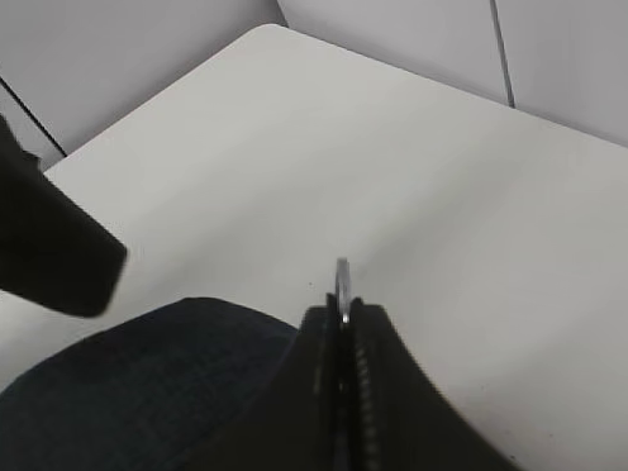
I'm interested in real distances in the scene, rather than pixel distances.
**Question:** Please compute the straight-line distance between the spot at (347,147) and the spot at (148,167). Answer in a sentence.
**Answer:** The distance is about 22.9 cm.

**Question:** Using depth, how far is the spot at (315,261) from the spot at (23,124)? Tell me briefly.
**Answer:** Straight line: 42.9 cm.

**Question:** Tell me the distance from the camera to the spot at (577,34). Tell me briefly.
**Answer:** 37.6 cm from the camera.

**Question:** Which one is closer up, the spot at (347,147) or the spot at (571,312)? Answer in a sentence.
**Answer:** The spot at (571,312) sits closer.

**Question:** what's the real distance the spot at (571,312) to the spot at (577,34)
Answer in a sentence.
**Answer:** My estimate is 17.3 cm.

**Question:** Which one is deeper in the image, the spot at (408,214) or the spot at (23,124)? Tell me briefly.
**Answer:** the spot at (23,124)

